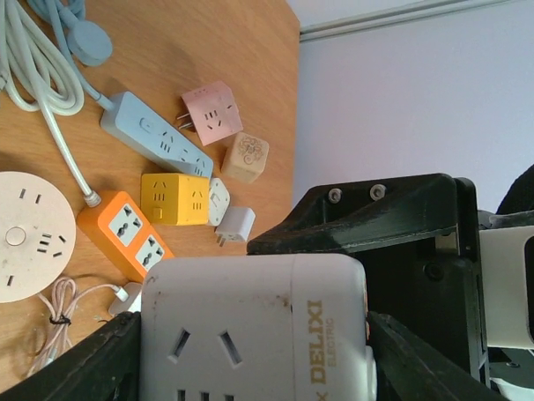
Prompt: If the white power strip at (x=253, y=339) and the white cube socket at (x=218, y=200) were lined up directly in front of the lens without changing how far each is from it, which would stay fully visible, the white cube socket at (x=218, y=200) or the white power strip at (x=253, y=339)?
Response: the white power strip

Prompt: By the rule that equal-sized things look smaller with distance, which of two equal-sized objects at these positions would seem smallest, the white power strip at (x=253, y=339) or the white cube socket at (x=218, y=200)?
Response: the white cube socket

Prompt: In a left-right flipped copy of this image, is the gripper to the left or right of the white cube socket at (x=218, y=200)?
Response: left

